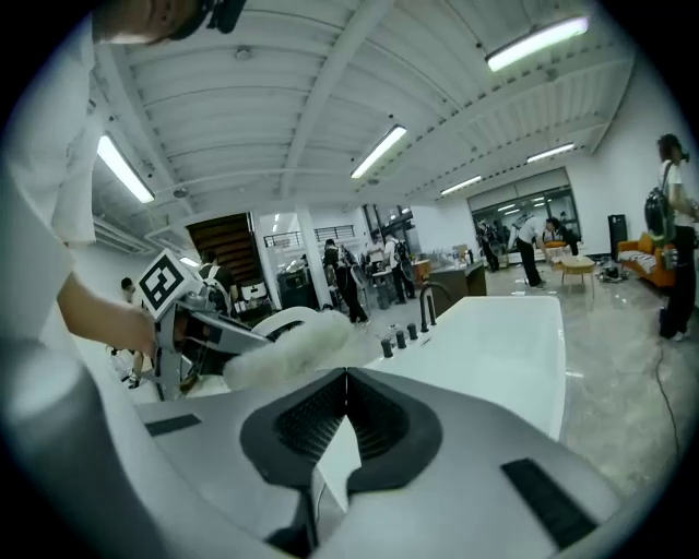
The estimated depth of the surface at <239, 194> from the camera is 2.31 m.
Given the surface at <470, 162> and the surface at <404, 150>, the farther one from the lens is the surface at <470, 162>.
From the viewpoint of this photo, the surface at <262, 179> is 2.22 m away.
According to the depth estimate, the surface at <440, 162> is 2.84 m from the camera.
